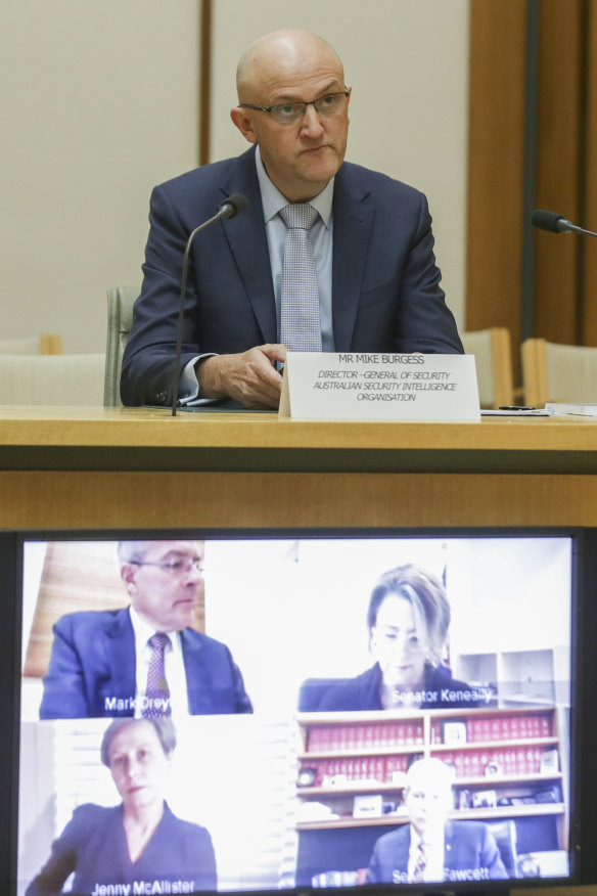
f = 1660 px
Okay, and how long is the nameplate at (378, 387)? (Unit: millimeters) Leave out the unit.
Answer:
238
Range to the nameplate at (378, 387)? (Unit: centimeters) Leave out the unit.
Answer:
203.1
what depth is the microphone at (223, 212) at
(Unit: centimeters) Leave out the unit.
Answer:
221.2
